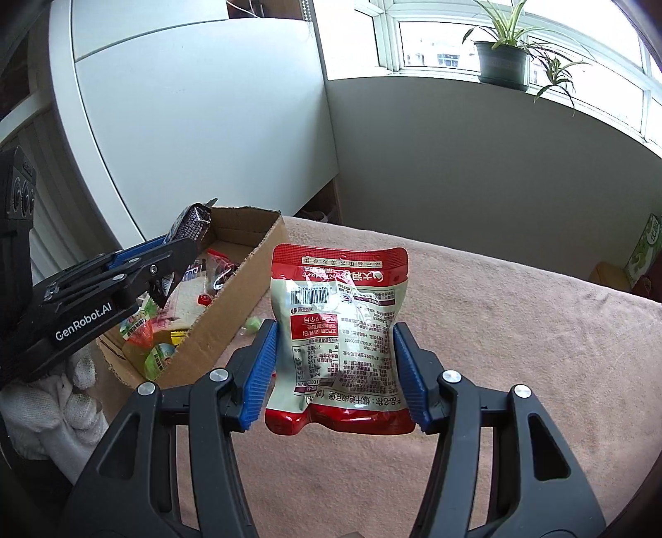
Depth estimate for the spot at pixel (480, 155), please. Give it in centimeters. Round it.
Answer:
About 55 cm
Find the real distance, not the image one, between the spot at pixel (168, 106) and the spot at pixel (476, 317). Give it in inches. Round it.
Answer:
About 20 in
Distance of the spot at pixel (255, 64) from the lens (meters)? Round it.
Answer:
About 0.40 m
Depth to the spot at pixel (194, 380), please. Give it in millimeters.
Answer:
About 197 mm
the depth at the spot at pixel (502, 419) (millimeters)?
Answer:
About 57 mm
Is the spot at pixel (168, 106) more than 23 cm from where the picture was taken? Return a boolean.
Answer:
True
